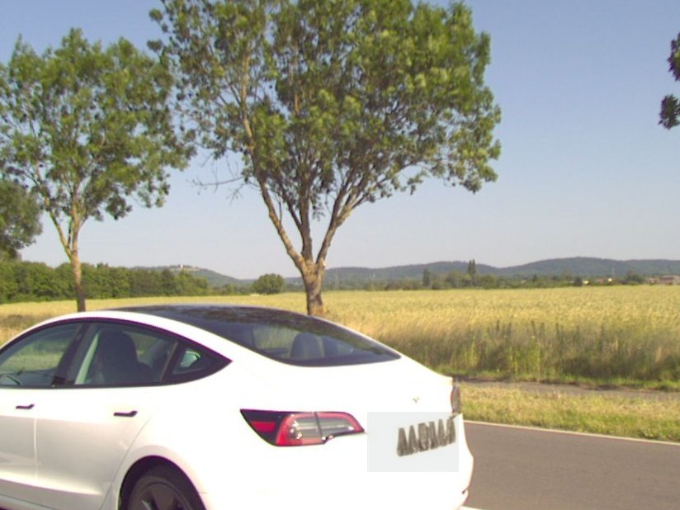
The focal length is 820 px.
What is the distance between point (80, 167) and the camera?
3122cm

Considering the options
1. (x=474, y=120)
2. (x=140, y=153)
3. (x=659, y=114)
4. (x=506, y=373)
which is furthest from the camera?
(x=140, y=153)

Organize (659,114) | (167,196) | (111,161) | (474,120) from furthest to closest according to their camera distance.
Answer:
(111,161)
(167,196)
(474,120)
(659,114)

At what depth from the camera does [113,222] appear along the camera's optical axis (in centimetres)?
3957

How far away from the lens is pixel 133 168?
3335cm

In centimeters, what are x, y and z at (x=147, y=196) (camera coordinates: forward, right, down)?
(3255, -768, -224)

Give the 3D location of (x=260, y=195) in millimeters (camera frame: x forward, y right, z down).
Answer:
(24629, -2403, -1711)

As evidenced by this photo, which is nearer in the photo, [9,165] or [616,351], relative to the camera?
[616,351]

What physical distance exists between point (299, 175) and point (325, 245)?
7.27 ft

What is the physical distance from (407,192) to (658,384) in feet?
27.0

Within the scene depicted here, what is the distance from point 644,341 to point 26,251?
35.7m

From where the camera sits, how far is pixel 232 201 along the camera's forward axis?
28048 mm

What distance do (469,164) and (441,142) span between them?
176 cm

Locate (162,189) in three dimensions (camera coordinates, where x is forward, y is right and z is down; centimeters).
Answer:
(3256, -707, -253)

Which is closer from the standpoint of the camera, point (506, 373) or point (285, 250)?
point (506, 373)

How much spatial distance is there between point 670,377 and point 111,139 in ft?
74.5

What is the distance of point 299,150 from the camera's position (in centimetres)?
2449

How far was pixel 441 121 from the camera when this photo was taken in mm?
23968

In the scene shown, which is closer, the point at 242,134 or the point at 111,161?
the point at 242,134

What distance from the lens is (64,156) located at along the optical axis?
3133 cm

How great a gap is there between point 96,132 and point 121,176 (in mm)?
1914

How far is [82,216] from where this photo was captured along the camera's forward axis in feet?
112

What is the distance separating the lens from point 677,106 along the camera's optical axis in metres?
18.4
